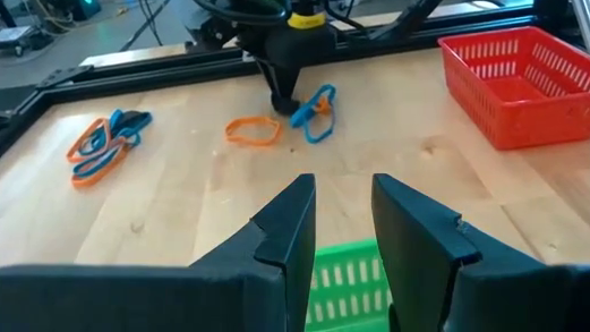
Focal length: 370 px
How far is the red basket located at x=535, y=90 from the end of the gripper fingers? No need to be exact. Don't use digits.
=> three hundred seventy-eight millimetres
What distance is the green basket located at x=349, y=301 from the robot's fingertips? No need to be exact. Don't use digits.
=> one hundred twenty-one millimetres
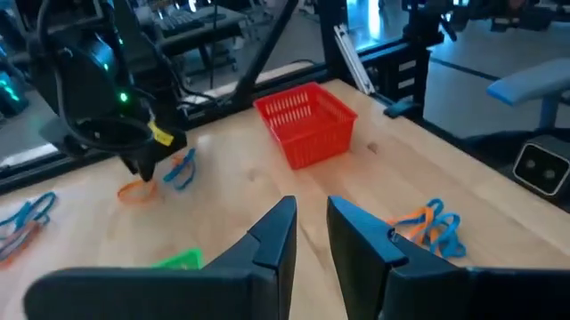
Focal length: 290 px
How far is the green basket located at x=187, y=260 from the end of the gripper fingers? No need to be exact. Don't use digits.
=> one hundred eighty-three millimetres
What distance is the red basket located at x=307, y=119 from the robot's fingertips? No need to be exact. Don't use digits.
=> four hundred two millimetres
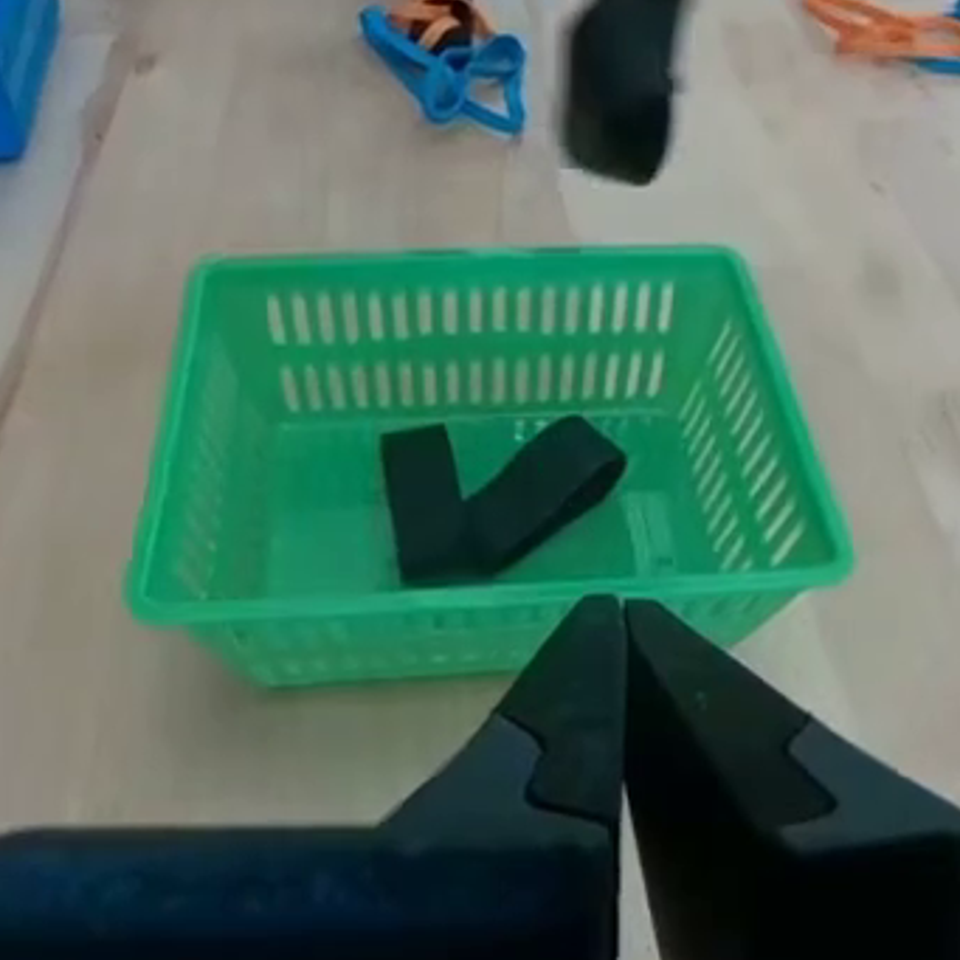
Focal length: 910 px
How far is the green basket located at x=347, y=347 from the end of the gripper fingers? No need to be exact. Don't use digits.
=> one hundred seventy-seven millimetres
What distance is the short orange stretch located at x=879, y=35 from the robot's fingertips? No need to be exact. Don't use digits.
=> four hundred forty-six millimetres
